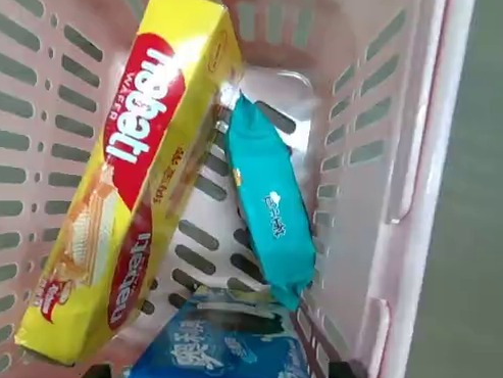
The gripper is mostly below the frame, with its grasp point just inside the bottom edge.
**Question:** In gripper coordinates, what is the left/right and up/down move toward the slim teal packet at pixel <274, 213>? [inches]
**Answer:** The alignment correction needed for the slim teal packet at pixel <274, 213> in the gripper frame is 1.0 inches to the right and 2.1 inches up.

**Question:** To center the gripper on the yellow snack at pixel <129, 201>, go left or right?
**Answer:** Left, that's it.

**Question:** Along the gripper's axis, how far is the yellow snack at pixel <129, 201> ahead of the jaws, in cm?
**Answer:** Estimated 4.8 centimetres.

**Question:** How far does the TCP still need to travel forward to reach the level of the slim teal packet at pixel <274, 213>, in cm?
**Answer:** That'd be 9.3 centimetres.

